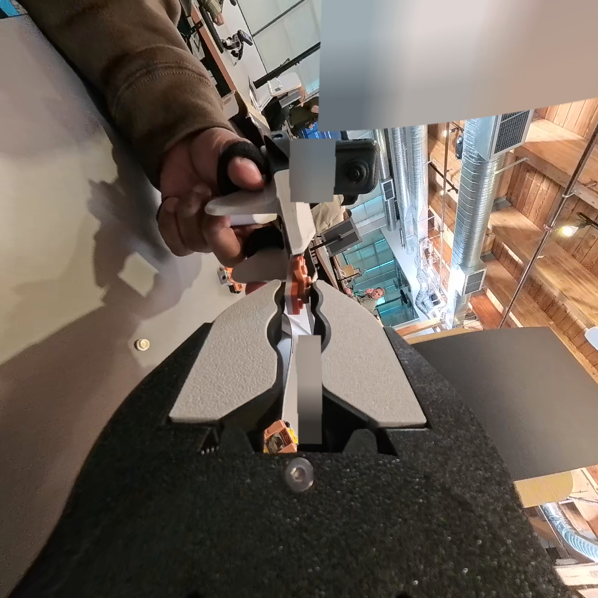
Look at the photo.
<question>Work out how far the point at (174, 304) is from the camera's viewpoint.</question>
<answer>217 millimeters</answer>
<question>Work out how far the point at (494, 268) is from the camera's viewpoint.</question>
<answer>4602 millimeters</answer>
<question>Work out how far the point at (152, 283) is from the camera's viewpoint.</question>
<answer>202 millimeters</answer>
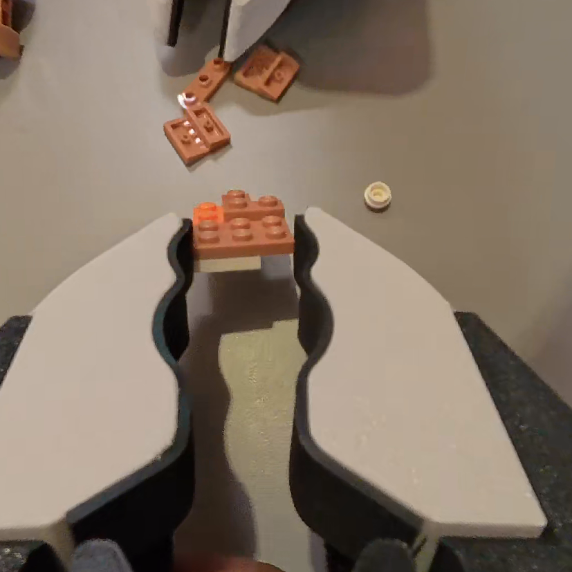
<question>Work out how far the point at (227, 325) is from the camera's viewpoint.</question>
<answer>160 millimeters</answer>
<question>Work out how far the point at (479, 268) is from the camera's viewpoint.</question>
<answer>165 millimeters</answer>
<question>Work out how far the point at (418, 111) is from the camera's viewpoint.</question>
<answer>182 millimeters</answer>
